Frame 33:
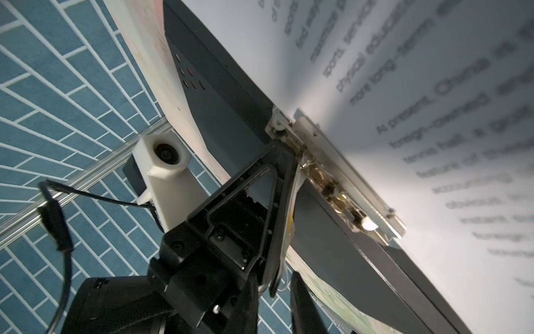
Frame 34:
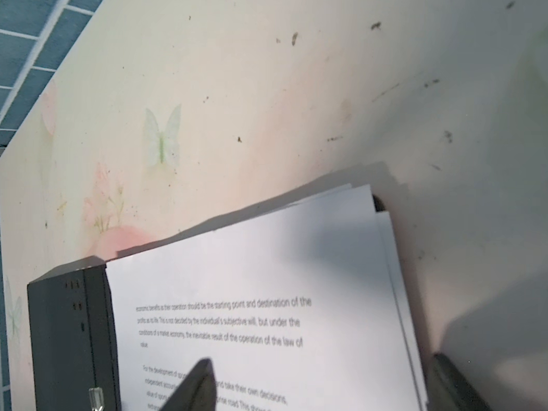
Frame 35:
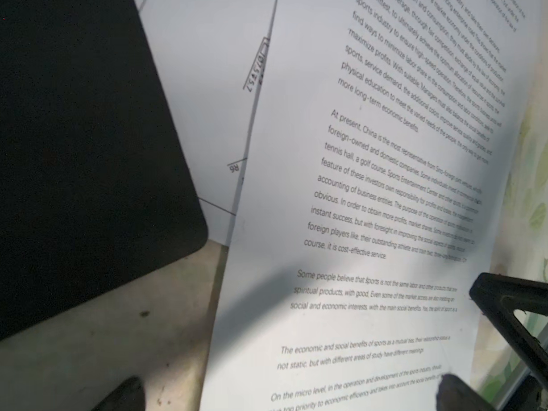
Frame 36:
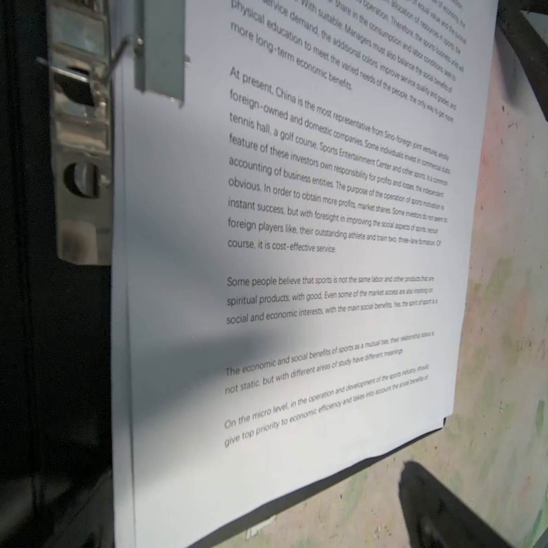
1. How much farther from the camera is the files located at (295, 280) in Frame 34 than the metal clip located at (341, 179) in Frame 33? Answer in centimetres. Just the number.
3.0
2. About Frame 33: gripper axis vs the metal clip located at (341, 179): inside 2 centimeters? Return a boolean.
False
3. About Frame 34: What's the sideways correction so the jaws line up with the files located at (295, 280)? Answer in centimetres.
left 0.5
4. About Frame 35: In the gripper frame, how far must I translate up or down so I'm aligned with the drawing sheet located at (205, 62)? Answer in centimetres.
up 8.5
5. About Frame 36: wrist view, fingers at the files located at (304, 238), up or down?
up
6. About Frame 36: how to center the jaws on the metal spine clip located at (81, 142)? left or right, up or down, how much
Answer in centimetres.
left 4.4, up 8.6
